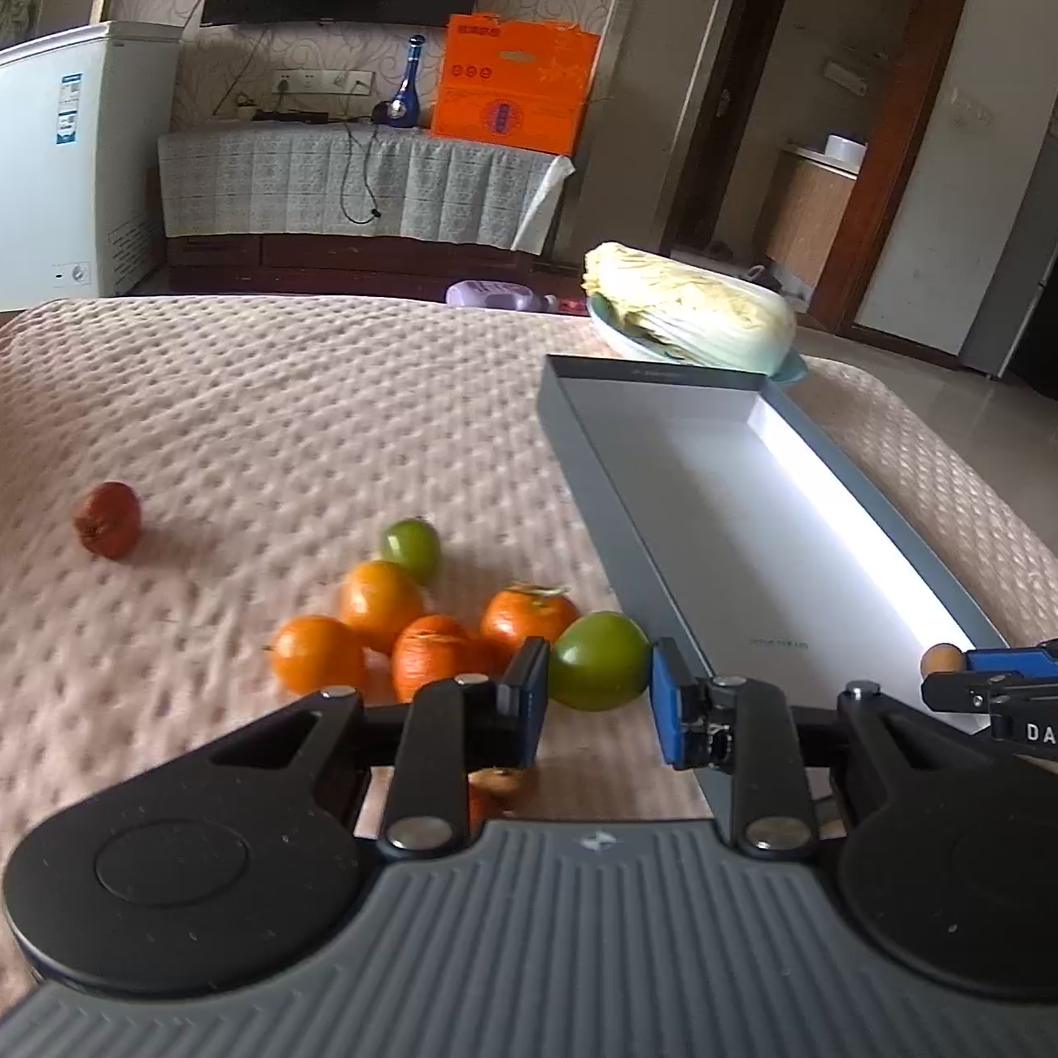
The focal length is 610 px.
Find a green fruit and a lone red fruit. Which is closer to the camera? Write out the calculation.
Green fruit: pixel (601, 672), depth: about 14.5 cm
Lone red fruit: pixel (108, 519), depth: about 19.9 cm
Comparison: 14.5 < 19.9
Closer: green fruit
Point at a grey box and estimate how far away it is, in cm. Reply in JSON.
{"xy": [603, 489], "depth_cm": 28.7}
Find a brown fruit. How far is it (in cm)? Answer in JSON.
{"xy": [942, 656], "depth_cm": 24.5}
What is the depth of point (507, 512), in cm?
30.7
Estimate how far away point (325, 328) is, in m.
0.420
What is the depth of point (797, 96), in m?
2.771
